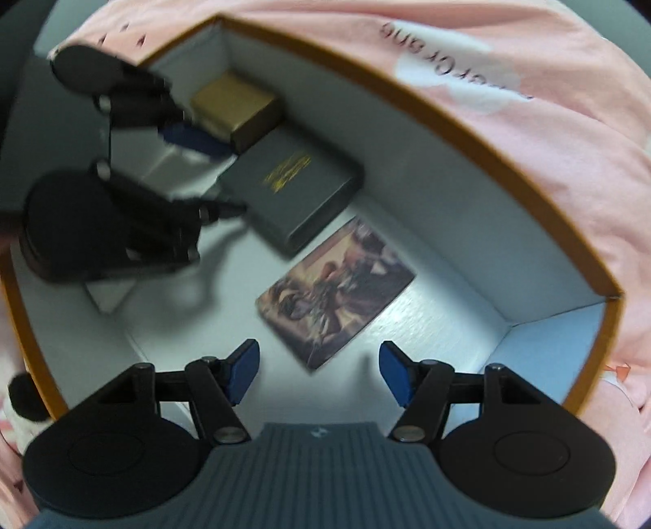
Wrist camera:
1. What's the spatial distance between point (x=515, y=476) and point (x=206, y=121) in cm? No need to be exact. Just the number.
25
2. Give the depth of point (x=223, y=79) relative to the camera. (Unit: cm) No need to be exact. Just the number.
19
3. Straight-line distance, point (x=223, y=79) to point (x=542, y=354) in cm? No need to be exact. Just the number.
28
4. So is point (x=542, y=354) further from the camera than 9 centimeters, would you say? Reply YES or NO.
YES.
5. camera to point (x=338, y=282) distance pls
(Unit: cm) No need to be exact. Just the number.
18
